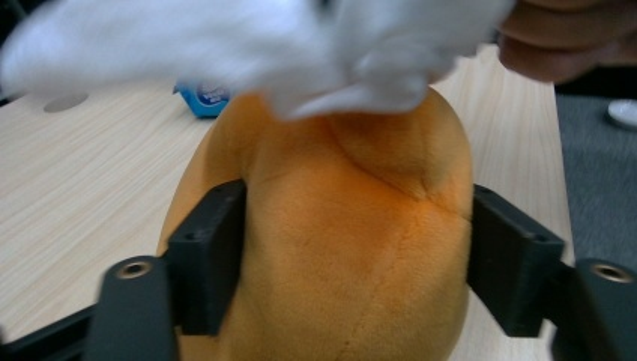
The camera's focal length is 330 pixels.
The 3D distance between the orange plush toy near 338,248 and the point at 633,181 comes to 142.6 centimeters.
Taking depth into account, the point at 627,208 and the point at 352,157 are 130.8 centimeters apart.
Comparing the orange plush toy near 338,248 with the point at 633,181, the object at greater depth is the point at 633,181.
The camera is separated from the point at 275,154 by 8.5 centimeters.
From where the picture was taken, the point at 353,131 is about 7.9 centimeters away.
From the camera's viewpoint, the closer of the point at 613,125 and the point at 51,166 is the point at 51,166.
